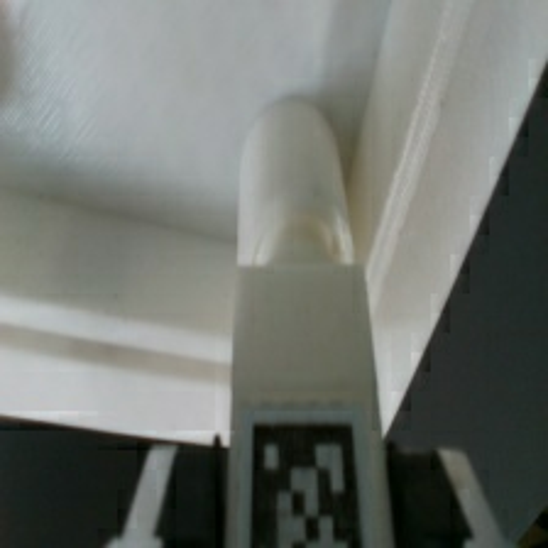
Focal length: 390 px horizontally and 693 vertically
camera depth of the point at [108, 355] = 116 mm
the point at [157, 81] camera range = 109 mm
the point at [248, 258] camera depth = 99 mm
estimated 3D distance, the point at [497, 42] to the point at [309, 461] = 64 mm
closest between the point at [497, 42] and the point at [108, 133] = the point at [497, 42]
